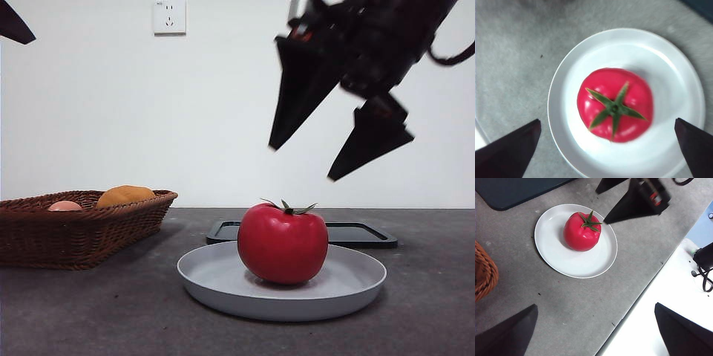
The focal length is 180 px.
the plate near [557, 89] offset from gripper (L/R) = Left by 7 cm
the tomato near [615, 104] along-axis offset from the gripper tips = 4 cm
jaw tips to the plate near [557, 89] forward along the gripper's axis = 12 cm
